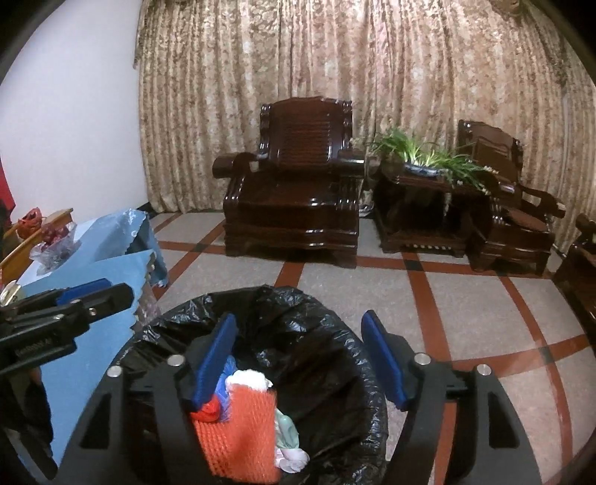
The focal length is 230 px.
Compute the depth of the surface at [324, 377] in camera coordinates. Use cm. From the viewpoint of this photo, the surface at [324, 377] is 22.5 cm away.
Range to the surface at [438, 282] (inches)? The z-distance from the camera to the surface at [438, 282] is 43.2 in.
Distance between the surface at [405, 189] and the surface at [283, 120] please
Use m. As the crow flies, the surface at [405, 189] to the surface at [283, 120] is 1.027 m.
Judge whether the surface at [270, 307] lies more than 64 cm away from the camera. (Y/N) N.
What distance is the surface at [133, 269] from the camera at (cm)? The z-distance from the camera to the surface at [133, 269] is 42.7 cm.
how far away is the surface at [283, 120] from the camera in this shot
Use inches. The range from the camera to the surface at [283, 120] is 59.8 in.
